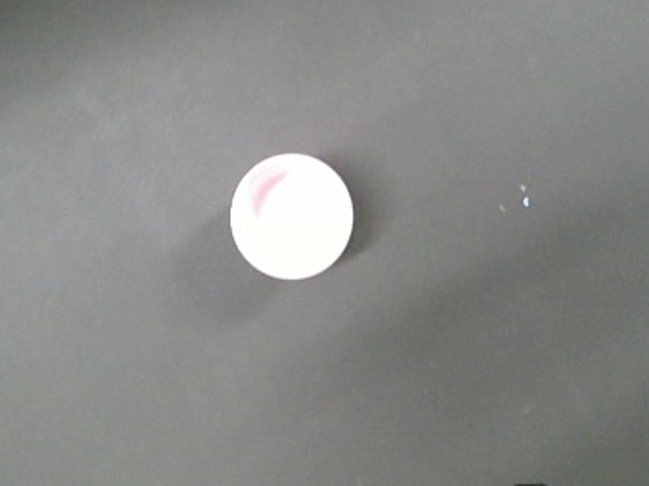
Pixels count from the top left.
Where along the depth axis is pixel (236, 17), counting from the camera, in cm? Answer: 50.6 cm.
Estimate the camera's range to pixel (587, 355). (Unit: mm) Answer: 553 mm.
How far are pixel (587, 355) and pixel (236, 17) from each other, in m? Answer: 0.370 m.
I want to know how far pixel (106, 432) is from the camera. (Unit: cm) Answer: 53.2 cm.
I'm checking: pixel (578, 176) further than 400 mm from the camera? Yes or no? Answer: Yes.
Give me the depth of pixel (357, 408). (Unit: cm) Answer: 54.5 cm.
